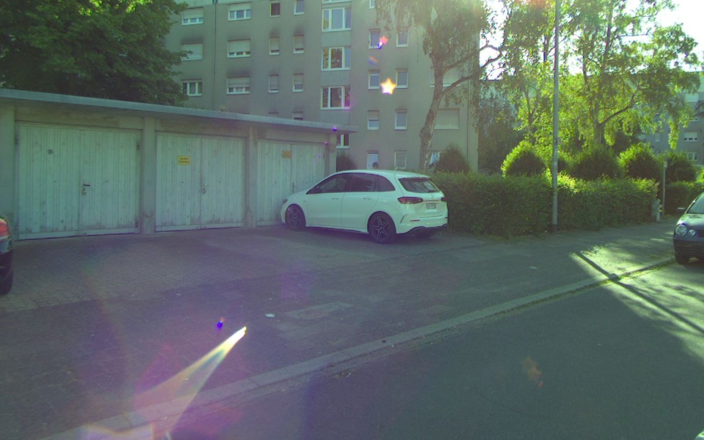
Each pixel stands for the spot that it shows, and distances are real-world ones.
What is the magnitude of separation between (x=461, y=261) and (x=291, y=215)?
17.0 feet

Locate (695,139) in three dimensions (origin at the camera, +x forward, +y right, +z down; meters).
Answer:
(75.77, 46.94, -10.77)

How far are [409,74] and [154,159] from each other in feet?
84.4

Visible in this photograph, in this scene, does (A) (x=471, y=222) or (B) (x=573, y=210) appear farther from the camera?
(B) (x=573, y=210)

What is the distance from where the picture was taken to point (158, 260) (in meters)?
8.26

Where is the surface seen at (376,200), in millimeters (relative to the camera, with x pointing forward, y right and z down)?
(11307, 510, -417)

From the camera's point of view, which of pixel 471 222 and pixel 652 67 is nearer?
pixel 471 222

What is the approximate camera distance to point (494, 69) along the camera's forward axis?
16.7 metres

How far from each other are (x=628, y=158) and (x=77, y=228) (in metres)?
22.4

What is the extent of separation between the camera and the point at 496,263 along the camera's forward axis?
9.43 metres

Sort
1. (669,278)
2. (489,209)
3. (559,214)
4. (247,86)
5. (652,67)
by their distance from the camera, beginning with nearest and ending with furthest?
(669,278) → (489,209) → (559,214) → (652,67) → (247,86)

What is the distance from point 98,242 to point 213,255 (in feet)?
8.45

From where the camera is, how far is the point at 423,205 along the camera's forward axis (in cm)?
1113

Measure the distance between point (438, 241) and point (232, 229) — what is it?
15.7 ft

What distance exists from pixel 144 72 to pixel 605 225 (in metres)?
16.9

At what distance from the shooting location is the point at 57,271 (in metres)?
7.22

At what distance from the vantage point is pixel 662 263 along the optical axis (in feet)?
34.2

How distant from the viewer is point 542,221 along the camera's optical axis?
1380cm

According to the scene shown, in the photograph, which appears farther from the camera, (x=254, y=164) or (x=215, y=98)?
(x=215, y=98)

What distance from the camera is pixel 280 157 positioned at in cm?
1402

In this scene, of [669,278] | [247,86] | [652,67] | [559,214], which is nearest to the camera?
[669,278]

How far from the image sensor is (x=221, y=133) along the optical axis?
12.6 meters

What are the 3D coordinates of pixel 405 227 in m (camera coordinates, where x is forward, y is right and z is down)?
(10.95, 1.08, 0.13)
